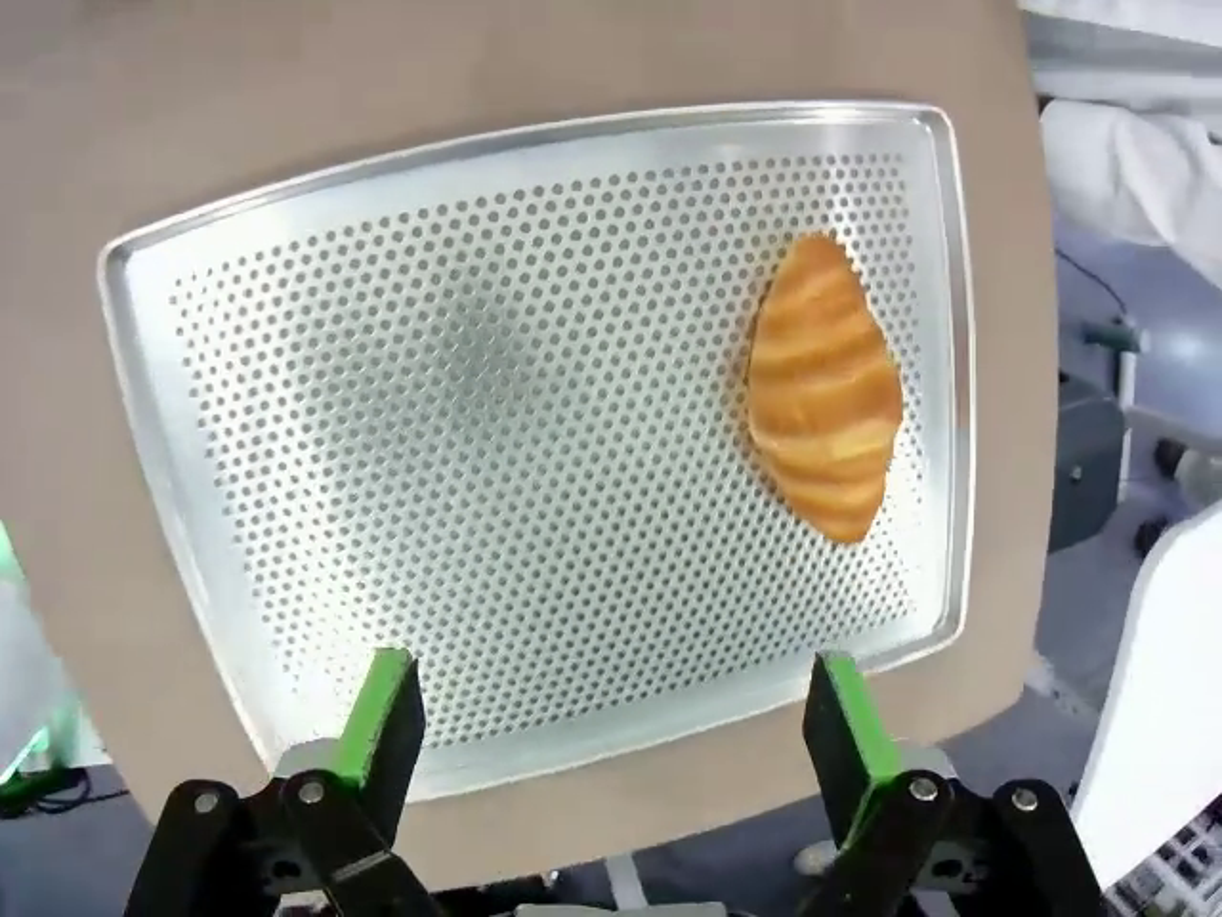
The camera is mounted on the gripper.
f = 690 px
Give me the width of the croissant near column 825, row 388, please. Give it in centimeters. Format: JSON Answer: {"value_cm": 7.1}
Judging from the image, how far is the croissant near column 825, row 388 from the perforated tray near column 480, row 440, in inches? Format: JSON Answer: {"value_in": 5.9}
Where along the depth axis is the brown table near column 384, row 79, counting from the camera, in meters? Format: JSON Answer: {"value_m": 0.248}
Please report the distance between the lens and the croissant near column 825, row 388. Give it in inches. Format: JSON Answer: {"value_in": 11.0}
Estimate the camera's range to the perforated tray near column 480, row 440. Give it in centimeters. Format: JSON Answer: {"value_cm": 29.9}
